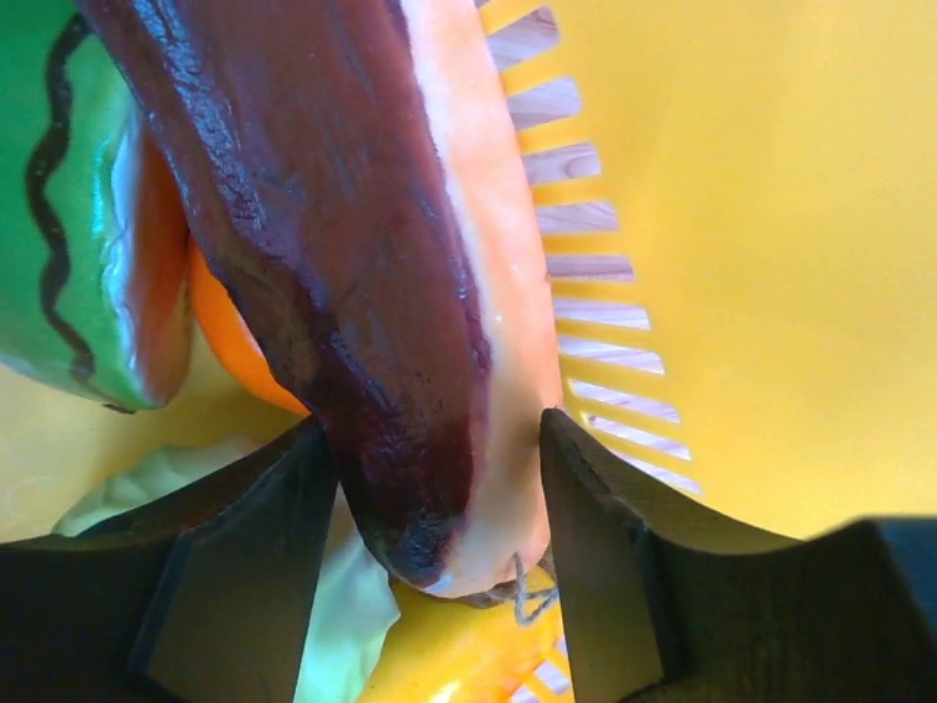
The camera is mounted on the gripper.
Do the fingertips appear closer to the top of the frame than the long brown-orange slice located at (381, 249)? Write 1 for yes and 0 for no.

0

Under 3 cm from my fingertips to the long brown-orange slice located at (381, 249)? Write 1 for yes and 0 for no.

0

